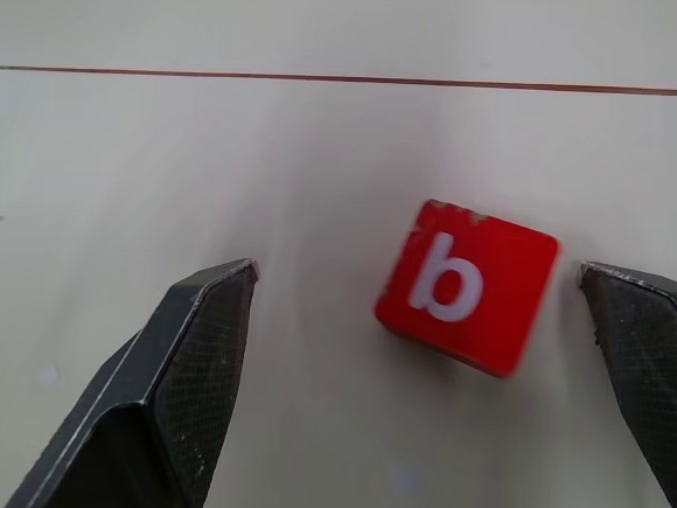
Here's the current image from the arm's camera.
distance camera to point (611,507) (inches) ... 3.3
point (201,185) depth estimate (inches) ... 5.1
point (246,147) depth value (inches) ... 5.2
